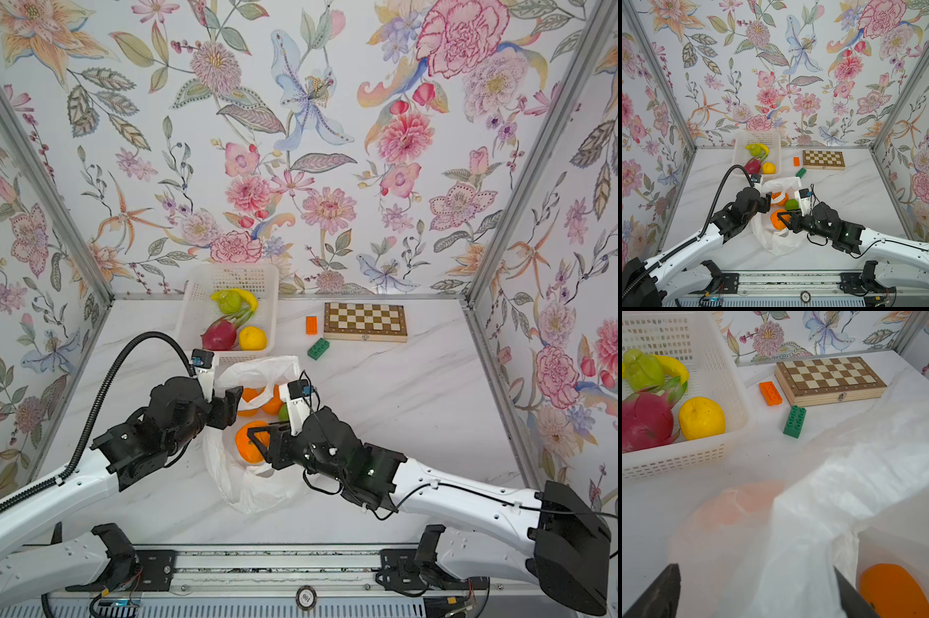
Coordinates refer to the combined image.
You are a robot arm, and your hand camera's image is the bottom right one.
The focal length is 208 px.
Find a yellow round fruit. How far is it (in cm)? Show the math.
Position in the image: (703, 417)
Edge pixels: (679, 421), (723, 412)
Size in pixels = √((723 - 679)² + (421 - 412)²) = 45 px
Real size ≈ 7.0 cm
Depth = focal length · real size / size in pixels = 208 · 7.0 / 45 = 32.4 cm
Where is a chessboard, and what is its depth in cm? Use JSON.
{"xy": [829, 374], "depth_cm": 49.3}
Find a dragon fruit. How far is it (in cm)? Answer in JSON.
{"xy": [643, 422], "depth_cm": 28.8}
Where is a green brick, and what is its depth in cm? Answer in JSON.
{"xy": [794, 422], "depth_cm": 41.0}
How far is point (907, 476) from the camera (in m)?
0.073
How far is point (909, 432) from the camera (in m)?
0.075
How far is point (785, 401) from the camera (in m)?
0.471
